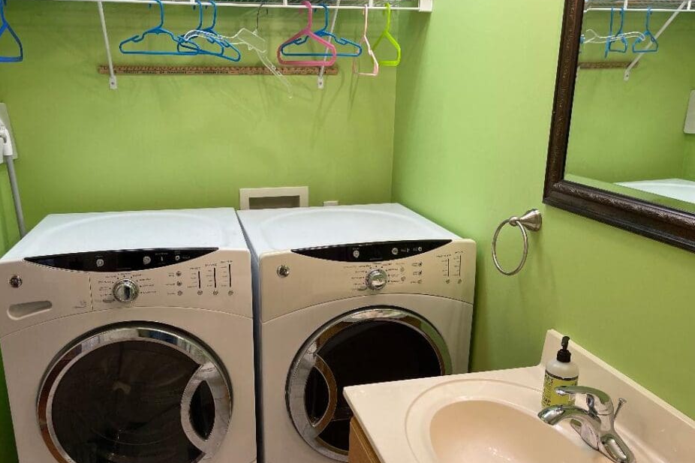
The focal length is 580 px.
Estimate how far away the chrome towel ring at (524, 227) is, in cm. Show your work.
Edges: (533, 208), (503, 276)
Real span: about 19.1 cm
Apparent span = sqrt((533 - 503)^2 + (276 - 208)^2) = 74 px
Depth = focal length * real span / apparent span = 580 * 19.1 / 74 = 149.7 cm
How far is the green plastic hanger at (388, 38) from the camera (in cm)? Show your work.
Edges: (385, 5), (399, 65)
Real span: about 20.8 cm
Apparent span = sqrt((399 - 385)^2 + (65 - 5)^2) = 62 px
Depth = focal length * real span / apparent span = 580 * 20.8 / 62 = 194.6 cm
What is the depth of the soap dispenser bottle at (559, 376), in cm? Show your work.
Edges: (566, 335), (557, 405)
Real span: about 14.6 cm
Apparent span = sqrt((566 - 557)^2 + (405 - 335)^2) = 71 px
Depth = focal length * real span / apparent span = 580 * 14.6 / 71 = 119.3 cm
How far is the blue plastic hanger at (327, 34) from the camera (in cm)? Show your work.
Edges: (280, 45), (362, 45)
Real span: about 30.5 cm
Apparent span = 362 - 280 = 82 px
Depth = focal length * real span / apparent span = 580 * 30.5 / 82 = 215.7 cm
